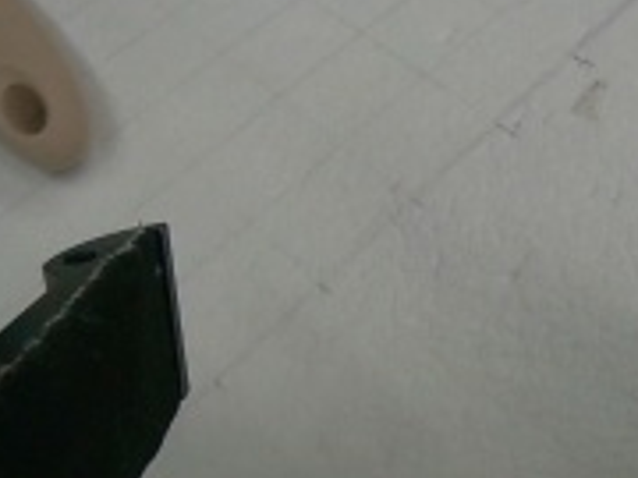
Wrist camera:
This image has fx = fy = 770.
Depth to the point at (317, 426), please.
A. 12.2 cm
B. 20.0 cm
A. 12.2 cm

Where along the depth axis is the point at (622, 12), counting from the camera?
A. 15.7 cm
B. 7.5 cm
A. 15.7 cm

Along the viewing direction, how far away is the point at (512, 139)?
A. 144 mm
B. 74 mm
A. 144 mm

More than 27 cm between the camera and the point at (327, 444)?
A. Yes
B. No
B. No

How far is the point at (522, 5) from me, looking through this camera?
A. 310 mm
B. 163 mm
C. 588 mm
B. 163 mm

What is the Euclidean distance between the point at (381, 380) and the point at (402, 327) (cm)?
1.0 cm.

